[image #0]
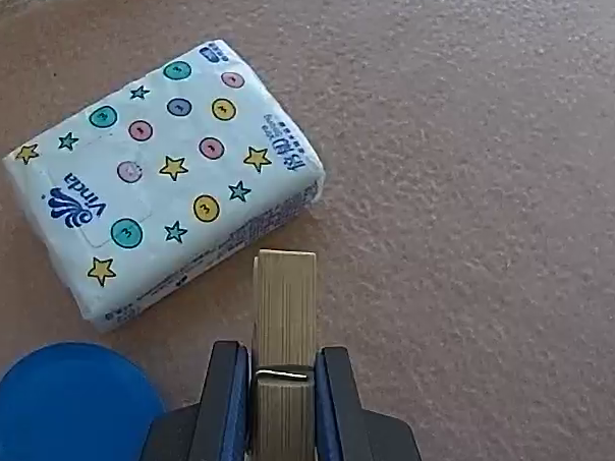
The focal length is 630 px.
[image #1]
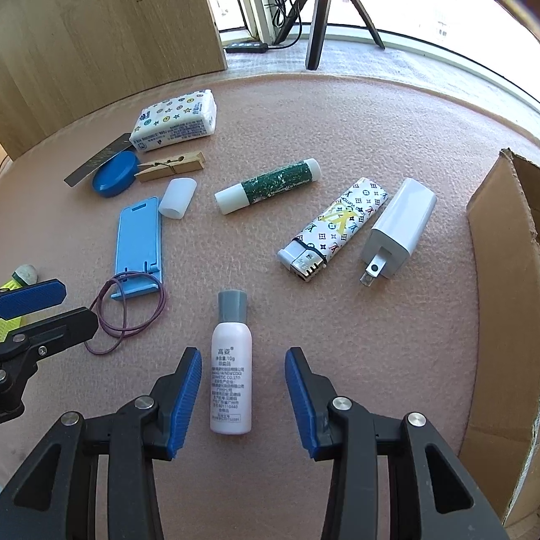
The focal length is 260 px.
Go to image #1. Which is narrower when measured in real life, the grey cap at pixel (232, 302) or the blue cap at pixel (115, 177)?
the grey cap
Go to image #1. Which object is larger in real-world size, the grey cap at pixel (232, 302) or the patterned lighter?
the patterned lighter
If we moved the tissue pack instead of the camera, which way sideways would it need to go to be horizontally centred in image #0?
right
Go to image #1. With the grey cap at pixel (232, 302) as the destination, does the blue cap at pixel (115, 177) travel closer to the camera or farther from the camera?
closer
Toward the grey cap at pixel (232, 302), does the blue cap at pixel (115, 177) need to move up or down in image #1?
down
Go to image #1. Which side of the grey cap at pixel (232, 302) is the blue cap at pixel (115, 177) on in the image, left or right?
left
